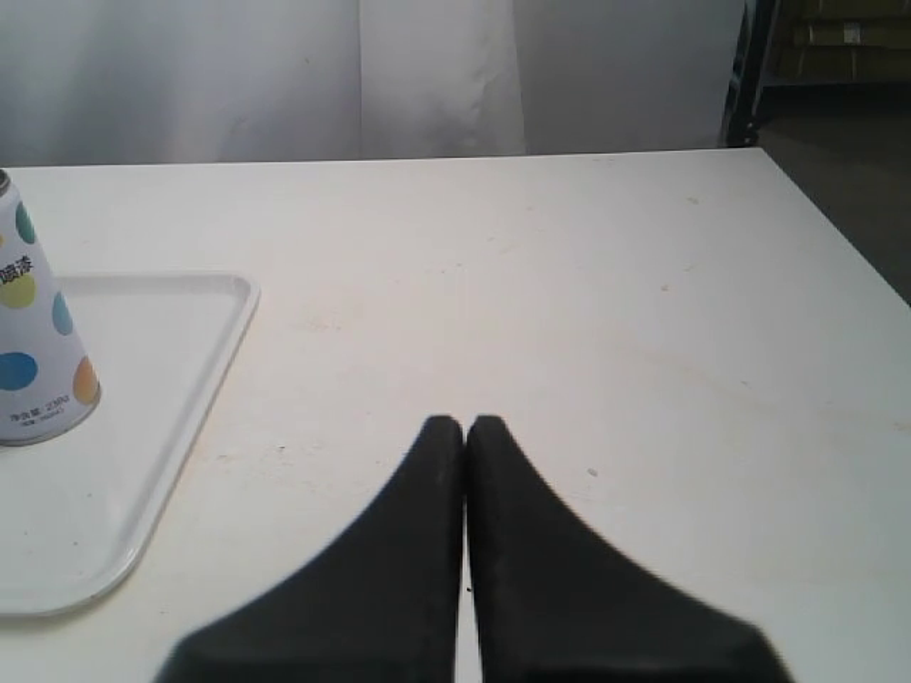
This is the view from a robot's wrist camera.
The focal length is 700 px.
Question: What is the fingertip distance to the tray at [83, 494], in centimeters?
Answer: About 29.3 cm.

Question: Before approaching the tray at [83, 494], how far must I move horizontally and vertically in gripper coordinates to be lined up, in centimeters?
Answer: Go 17.9 cm left and 12.9 cm down.

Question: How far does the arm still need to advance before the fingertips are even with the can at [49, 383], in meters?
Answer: Close to 0.227 m.

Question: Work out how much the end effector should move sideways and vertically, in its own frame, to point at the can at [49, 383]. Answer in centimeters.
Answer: It's 20.6 cm left and 8.7 cm down in the gripper's frame.

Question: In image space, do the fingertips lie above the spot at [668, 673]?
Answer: Yes.

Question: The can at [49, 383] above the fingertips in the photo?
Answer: Yes.

